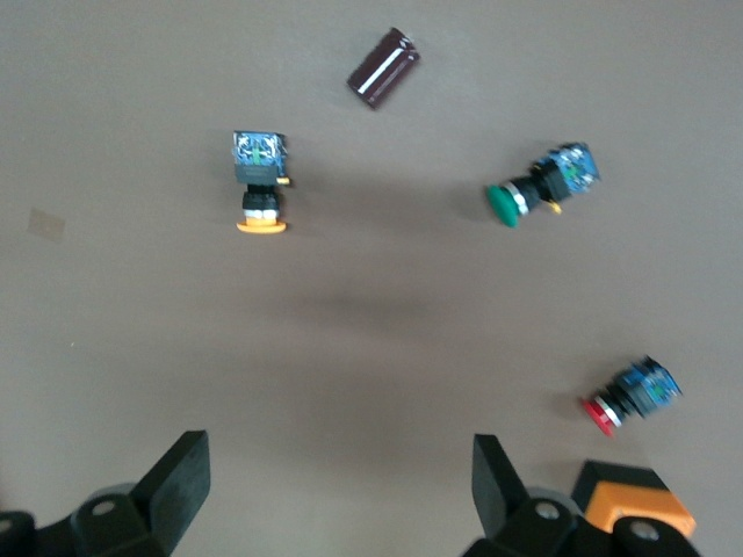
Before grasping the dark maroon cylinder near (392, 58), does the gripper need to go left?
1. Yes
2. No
2

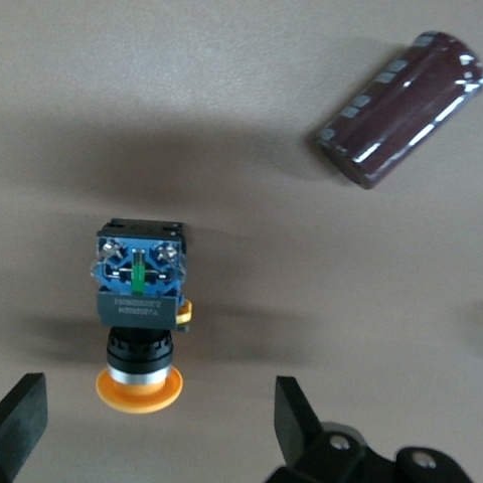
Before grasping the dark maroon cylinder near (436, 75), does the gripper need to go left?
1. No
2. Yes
1

